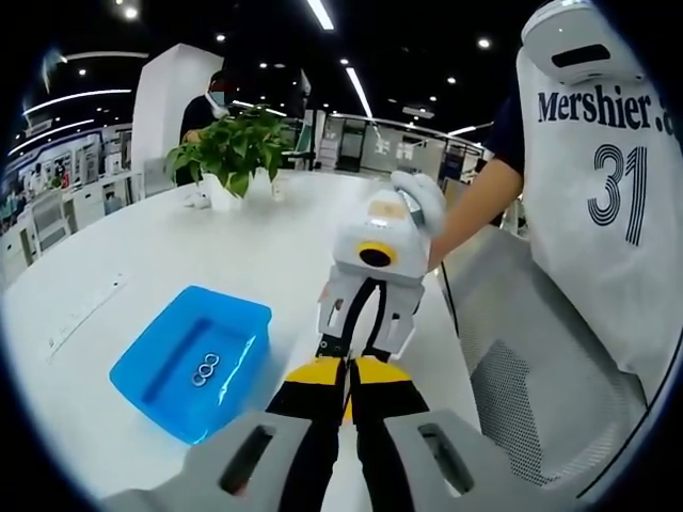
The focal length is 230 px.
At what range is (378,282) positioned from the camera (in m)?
0.201

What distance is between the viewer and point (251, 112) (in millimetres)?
551

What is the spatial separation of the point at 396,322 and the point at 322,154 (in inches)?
246.60

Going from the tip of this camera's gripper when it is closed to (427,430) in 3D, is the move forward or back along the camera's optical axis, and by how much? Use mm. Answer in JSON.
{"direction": "back", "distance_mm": 67}

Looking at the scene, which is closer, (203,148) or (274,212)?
(203,148)

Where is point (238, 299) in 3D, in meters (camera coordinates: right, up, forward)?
(-0.122, -0.048, 0.235)

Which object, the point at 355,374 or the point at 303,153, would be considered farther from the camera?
the point at 303,153

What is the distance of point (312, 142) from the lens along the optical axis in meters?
1.713

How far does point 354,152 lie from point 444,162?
2.501 m

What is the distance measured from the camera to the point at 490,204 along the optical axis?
259 millimetres

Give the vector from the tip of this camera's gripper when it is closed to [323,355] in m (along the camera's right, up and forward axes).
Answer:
(-0.022, -0.025, 0.062)

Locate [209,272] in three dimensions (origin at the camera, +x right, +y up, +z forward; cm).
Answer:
(-24.4, -2.8, 35.2)

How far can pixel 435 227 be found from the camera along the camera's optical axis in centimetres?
16.2

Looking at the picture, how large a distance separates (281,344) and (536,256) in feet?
1.203

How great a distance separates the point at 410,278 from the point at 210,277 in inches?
13.02

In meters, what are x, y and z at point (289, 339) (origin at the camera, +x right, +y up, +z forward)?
(-0.069, -0.102, 0.260)

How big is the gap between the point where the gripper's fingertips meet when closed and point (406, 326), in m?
0.078

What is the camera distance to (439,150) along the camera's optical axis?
17.468 feet

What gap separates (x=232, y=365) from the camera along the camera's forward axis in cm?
20.5

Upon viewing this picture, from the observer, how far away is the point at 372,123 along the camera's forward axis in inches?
207.29

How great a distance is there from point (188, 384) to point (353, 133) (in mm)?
6347

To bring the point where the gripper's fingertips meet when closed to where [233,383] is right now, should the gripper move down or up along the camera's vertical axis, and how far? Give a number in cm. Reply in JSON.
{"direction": "down", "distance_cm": 4.8}

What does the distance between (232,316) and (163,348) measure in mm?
99

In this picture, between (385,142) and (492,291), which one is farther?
(385,142)

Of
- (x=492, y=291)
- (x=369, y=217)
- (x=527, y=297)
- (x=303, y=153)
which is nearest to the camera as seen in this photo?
(x=369, y=217)

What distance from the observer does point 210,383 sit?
17.6 centimetres

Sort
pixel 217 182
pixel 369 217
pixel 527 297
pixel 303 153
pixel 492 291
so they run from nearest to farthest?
pixel 369 217 → pixel 527 297 → pixel 492 291 → pixel 217 182 → pixel 303 153
